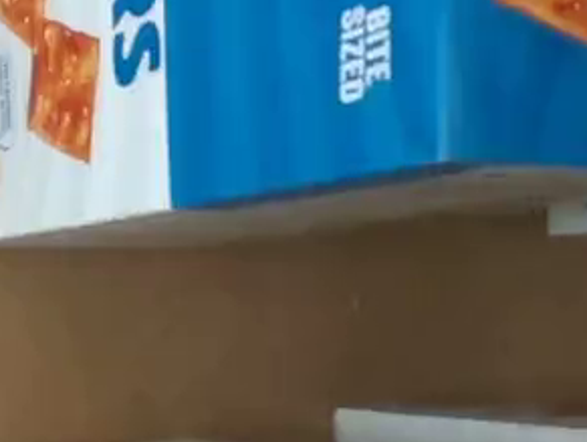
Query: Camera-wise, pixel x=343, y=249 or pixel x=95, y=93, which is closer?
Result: pixel x=95, y=93
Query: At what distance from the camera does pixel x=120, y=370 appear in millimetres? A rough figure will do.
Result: 356mm
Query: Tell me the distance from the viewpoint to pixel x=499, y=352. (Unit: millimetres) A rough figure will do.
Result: 432mm
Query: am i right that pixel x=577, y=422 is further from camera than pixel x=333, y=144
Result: yes
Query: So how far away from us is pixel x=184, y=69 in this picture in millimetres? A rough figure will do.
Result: 218mm
